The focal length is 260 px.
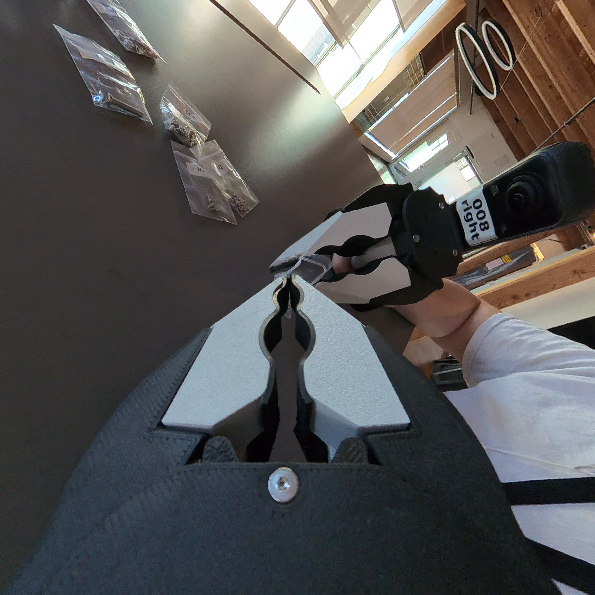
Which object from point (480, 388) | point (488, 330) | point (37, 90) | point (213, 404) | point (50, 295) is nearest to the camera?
point (213, 404)

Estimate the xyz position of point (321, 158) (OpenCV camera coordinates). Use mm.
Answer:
(41, -239, 456)

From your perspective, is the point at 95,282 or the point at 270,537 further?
the point at 95,282

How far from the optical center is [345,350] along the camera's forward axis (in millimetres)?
86

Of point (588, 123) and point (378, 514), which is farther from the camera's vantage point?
point (588, 123)

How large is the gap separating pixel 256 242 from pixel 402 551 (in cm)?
20.5

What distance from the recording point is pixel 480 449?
0.196 ft

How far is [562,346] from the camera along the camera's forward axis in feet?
0.98

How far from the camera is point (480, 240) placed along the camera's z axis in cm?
20.2

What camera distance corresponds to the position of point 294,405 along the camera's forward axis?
17.3 centimetres

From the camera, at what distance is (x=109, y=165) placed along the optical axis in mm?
149

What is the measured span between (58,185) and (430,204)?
0.24 metres

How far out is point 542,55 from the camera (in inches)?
163.88

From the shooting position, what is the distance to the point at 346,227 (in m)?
0.18

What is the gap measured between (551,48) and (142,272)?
21.897 ft

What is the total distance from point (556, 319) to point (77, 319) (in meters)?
5.58

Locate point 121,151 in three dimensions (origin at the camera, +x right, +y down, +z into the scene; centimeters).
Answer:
(-10.7, -8.9, 15.9)

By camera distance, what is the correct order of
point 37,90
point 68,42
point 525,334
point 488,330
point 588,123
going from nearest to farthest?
point 37,90, point 68,42, point 525,334, point 488,330, point 588,123

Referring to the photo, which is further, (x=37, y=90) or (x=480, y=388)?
(x=480, y=388)

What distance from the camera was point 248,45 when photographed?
17.16 inches

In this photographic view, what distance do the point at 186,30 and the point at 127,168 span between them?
26.0cm

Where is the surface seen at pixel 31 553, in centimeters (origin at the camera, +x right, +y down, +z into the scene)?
(-7.8, 7.5, 7.4)
